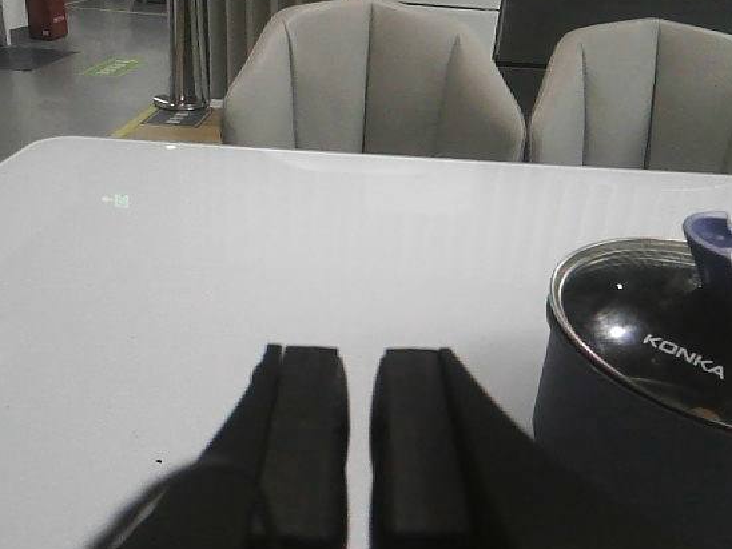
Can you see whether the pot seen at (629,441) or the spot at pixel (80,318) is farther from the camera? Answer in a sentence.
Between the pot seen at (629,441) and the spot at pixel (80,318), the one lying at greater depth is the spot at pixel (80,318).

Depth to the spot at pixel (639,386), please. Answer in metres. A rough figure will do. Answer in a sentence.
The spot at pixel (639,386) appears at a camera distance of 0.29m.

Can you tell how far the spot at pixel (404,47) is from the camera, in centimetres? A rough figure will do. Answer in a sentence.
The spot at pixel (404,47) is at a depth of 109cm.

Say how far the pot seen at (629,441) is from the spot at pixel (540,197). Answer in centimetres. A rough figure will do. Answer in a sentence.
The distance of the pot seen at (629,441) from the spot at pixel (540,197) is about 49cm.

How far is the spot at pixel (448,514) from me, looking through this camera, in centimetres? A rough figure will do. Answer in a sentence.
The spot at pixel (448,514) sits 8cm from the camera.

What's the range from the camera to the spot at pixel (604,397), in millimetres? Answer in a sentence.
Seen from the camera, the spot at pixel (604,397) lies at a depth of 299mm.

